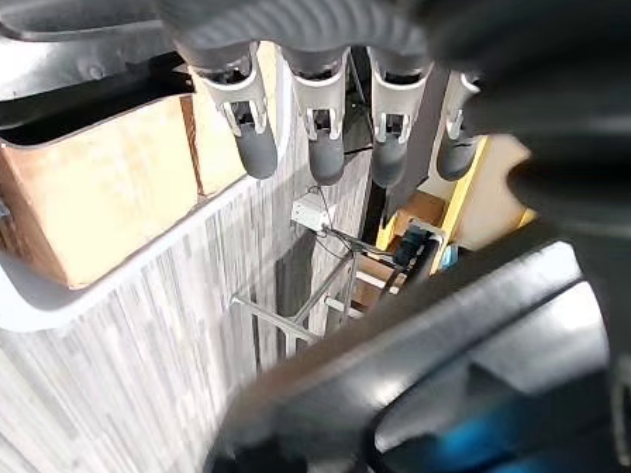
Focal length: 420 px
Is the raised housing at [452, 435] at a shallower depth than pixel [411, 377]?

nope

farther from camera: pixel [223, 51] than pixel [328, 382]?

nope

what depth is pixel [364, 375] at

135 mm

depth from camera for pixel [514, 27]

51 mm

